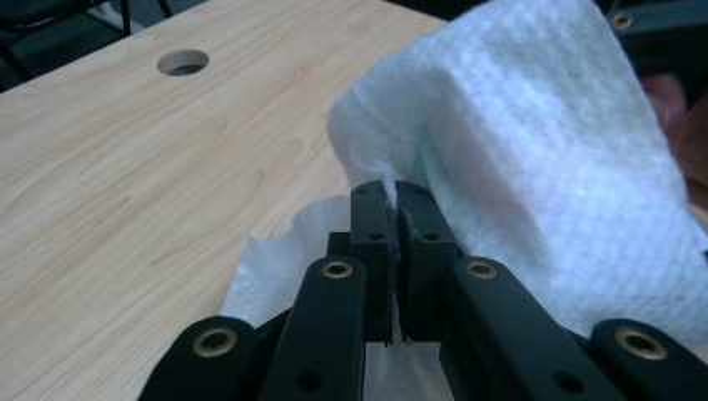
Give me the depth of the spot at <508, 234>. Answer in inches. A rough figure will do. ~3 in
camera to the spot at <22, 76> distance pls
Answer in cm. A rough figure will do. ~83 cm
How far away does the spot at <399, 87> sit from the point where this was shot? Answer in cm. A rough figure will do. ~10 cm
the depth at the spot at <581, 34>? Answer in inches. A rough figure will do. ~4 in
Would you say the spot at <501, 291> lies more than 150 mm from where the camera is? No
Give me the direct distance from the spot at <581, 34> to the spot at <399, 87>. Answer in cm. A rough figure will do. ~5 cm
